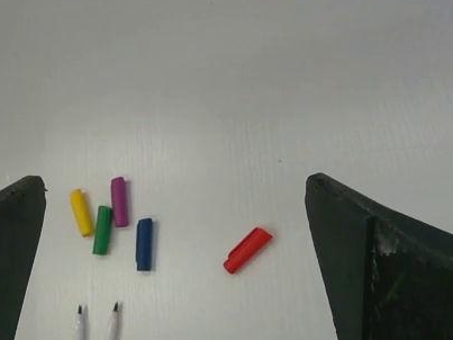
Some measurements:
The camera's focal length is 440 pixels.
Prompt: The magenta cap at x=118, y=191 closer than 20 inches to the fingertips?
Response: Yep

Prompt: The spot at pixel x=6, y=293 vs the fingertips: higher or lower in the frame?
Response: Lower

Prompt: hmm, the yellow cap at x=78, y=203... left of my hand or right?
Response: left

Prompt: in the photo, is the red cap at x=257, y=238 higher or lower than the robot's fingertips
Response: Lower

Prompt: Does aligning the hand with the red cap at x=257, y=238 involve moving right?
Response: Yep

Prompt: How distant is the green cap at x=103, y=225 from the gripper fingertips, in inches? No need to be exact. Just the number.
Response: 9

